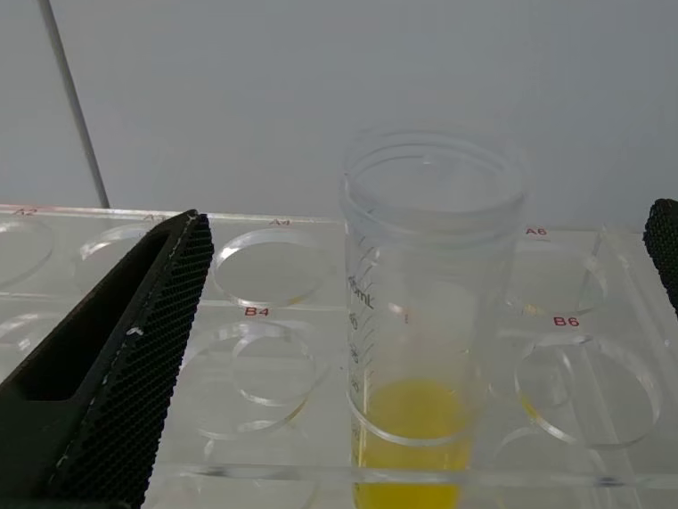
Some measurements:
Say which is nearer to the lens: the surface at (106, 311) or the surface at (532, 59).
The surface at (106, 311)
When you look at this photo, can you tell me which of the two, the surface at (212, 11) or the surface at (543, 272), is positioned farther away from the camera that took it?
The surface at (212, 11)
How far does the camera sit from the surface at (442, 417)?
13.3 cm
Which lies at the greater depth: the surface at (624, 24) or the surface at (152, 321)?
The surface at (624, 24)
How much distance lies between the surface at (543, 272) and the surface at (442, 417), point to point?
6.6 cm
